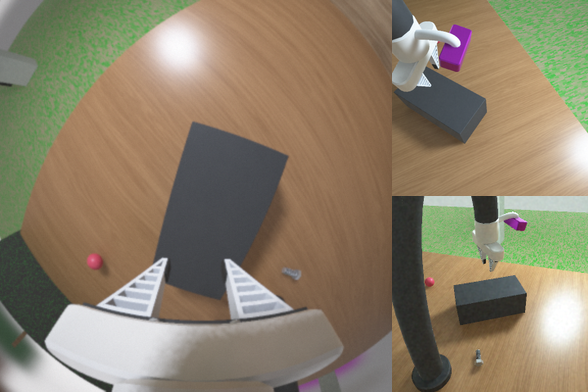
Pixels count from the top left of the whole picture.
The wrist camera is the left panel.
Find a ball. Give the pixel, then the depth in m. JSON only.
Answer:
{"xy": [95, 261], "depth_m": 0.298}

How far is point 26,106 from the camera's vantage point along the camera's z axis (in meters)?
1.144

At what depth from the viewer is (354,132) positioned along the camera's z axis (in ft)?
0.647

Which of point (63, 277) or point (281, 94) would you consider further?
point (63, 277)

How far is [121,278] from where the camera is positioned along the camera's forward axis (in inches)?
13.19

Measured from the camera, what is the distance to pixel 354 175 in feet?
0.707

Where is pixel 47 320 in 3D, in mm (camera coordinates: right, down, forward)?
(-478, 401, 299)

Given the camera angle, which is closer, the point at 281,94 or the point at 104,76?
the point at 281,94

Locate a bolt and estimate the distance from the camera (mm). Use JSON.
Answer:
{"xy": [293, 273], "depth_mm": 261}

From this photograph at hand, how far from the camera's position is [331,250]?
0.836 ft

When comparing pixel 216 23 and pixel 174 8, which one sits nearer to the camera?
pixel 216 23

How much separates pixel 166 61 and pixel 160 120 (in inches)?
4.07

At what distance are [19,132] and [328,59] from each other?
271.0 cm

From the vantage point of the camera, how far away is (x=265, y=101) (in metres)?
0.215

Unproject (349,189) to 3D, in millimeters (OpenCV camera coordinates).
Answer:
(276, -12, 223)

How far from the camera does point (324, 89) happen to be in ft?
0.624

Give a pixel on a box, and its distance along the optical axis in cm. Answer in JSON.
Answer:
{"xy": [216, 206], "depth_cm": 18.2}

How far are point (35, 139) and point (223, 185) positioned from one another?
213.8 centimetres

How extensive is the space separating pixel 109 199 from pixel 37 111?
200.0 cm

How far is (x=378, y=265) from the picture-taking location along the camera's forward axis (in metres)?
0.244
